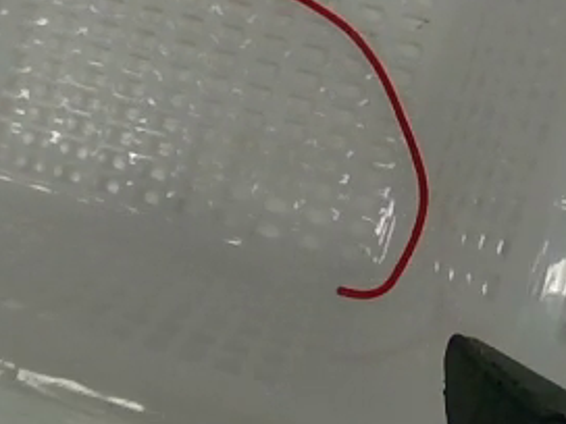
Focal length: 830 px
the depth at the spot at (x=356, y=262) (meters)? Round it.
0.30 meters

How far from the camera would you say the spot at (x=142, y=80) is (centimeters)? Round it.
31 centimeters

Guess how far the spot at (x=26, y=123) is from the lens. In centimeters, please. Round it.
31 centimeters

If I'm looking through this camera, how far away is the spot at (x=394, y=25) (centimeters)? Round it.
29 centimeters

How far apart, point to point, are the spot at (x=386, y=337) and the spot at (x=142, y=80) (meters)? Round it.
0.13 meters

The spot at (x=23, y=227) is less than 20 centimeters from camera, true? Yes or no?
No

